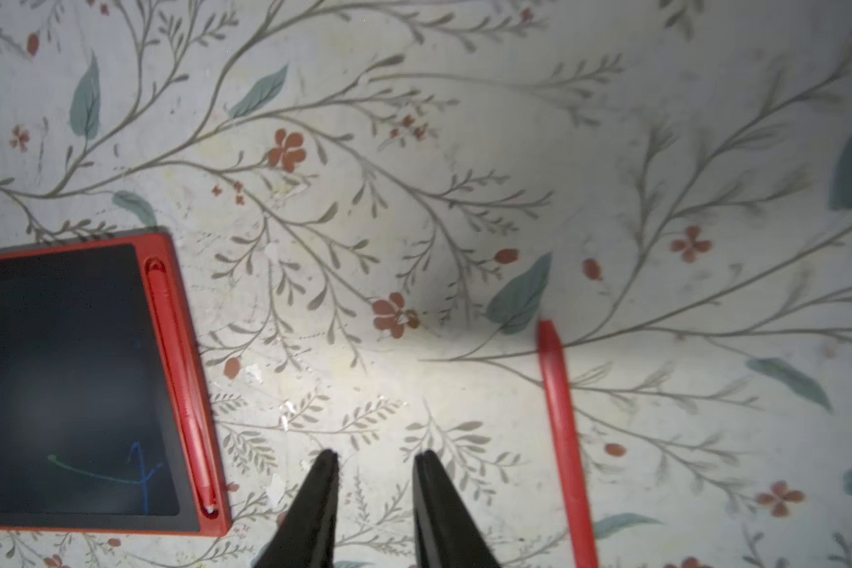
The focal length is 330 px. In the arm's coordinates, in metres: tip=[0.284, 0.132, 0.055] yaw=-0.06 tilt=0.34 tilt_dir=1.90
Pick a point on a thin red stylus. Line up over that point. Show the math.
Thin red stylus: at (547, 339)
Spot straight below the gripper: (398, 393)
Gap right in the picture ~ 0.058 m
Gap up in the picture ~ 0.026 m
Picture right, in the arm's axes = (cos(yaw), sin(yaw)) = (cos(-0.06), sin(-0.06)) = (0.998, -0.060)
Picture up, in the arm's axes = (-sin(yaw), cos(yaw)) = (0.060, 0.998)
Move = gap right * picture right + gap up * picture up = 0.058 * (0.998, -0.060) + 0.026 * (0.060, 0.998) = (0.059, 0.022) m
New position = tip + move = (0.284, 0.132) + (0.059, 0.022) = (0.343, 0.154) m
Distance to move = sqrt(0.059**2 + 0.022**2) = 0.063 m
Lined up before the move (within 0.02 m)? 0.063 >= 0.02, so no
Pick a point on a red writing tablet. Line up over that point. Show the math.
Red writing tablet: at (75, 431)
Spot straight below the gripper: (398, 393)
Gap right in the picture ~ -0.164 m
Gap up in the picture ~ -0.030 m
Picture right, in the arm's axes = (cos(yaw), sin(yaw)) = (cos(-0.06), sin(-0.06)) = (0.998, -0.060)
Picture up, in the arm's axes = (-sin(yaw), cos(yaw)) = (0.060, 0.998)
Move = gap right * picture right + gap up * picture up = -0.164 * (0.998, -0.060) + (-0.030) * (0.060, 0.998) = (-0.165, -0.020) m
New position = tip + move = (0.284, 0.132) + (-0.165, -0.020) = (0.119, 0.112) m
Distance to move = sqrt((-0.165)**2 + (-0.020)**2) = 0.166 m
Lined up before the move (within 0.02 m)? 0.166 >= 0.02, so no
